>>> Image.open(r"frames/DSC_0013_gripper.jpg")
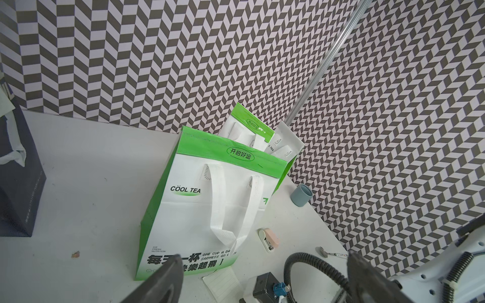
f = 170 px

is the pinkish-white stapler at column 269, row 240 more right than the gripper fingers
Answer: Yes
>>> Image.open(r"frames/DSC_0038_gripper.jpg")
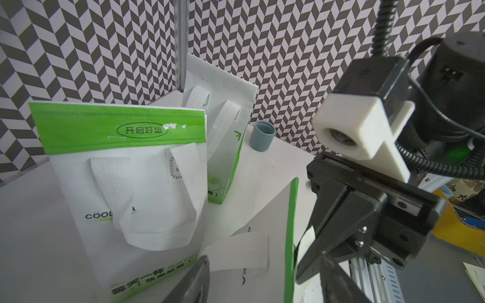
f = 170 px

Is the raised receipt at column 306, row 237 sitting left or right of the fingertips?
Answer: right
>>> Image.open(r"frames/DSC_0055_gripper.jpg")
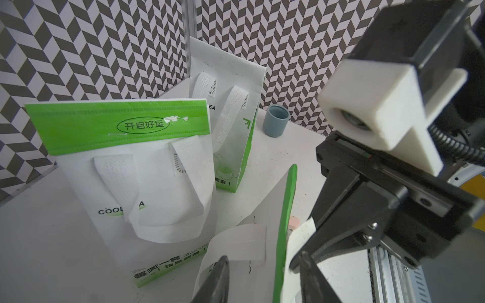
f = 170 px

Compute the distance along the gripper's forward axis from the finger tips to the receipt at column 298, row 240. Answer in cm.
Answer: 1.4
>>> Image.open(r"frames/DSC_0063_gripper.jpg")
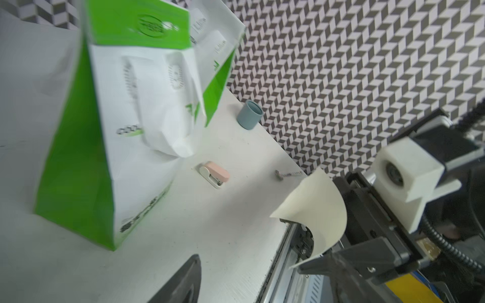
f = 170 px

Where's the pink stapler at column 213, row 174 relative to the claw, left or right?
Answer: left
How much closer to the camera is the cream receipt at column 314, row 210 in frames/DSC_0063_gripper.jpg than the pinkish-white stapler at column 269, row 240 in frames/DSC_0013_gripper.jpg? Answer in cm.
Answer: 33.4
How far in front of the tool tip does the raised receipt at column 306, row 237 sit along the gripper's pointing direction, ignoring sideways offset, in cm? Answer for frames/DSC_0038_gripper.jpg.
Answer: 2.7
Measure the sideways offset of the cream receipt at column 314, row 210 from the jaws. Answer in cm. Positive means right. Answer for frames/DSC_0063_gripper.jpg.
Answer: 5.4
